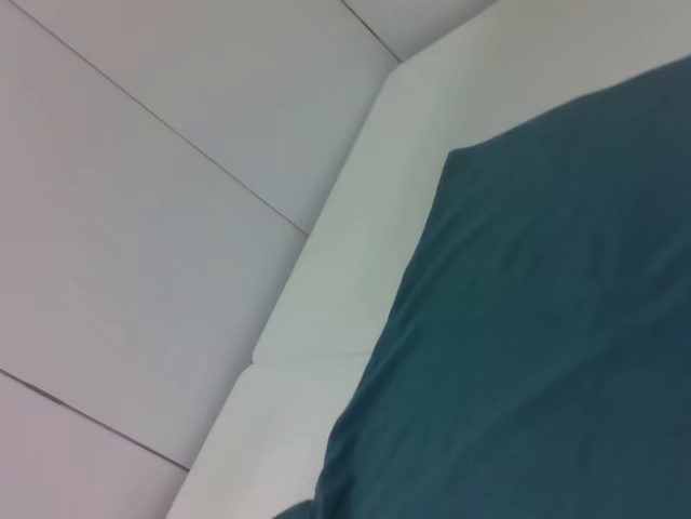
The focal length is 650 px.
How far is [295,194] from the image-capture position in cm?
99.9

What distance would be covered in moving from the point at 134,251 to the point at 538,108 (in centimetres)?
52.4

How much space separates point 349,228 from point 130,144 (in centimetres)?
30.8

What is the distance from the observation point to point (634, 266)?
18.69 inches

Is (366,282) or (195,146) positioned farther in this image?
(195,146)

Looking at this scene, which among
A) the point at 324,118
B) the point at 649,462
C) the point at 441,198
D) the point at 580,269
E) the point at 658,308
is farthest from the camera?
the point at 324,118

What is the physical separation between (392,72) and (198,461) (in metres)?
0.702

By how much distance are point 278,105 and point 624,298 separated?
2.199 ft

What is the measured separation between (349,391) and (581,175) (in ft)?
0.992

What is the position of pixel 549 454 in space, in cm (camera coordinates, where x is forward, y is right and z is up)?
(43.7, 13.1, -12.7)

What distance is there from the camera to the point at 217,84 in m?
0.943

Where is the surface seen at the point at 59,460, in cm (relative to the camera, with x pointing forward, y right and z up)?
(77.6, -34.3, -23.2)

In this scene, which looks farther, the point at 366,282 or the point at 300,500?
the point at 366,282

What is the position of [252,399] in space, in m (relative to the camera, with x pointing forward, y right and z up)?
(0.818, -0.124, -0.171)

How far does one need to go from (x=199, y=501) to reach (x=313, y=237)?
395 mm

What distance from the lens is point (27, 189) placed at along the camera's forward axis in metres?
0.785

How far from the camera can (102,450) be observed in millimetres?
804

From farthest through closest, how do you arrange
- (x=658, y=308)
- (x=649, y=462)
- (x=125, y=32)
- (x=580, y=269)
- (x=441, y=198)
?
(x=125, y=32) > (x=441, y=198) > (x=580, y=269) > (x=658, y=308) > (x=649, y=462)

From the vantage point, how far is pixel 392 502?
0.521m

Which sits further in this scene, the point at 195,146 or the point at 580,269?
the point at 195,146

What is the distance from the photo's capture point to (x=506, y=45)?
0.856 m

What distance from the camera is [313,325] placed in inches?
31.68

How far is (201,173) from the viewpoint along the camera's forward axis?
0.915 meters
